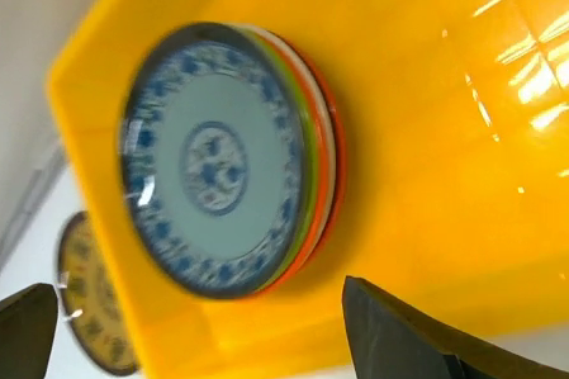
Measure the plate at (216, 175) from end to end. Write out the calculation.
Actual span ≈ 14.5 cm
Edge pixels: (196, 25), (231, 296)
Apparent span = sqrt((231 - 196)^2 + (296 - 25)^2) = 273 px
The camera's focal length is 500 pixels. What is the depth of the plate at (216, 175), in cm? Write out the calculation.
Distance from the camera = focal length * actual span / apparent span = 500 * 14.5 / 273 = 26.6 cm
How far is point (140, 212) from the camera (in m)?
0.319
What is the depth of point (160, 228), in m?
0.315
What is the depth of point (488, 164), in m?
0.222
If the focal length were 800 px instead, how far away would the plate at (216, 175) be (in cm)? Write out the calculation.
Distance from the camera = focal length * actual span / apparent span = 800 * 14.5 / 273 = 42.5 cm
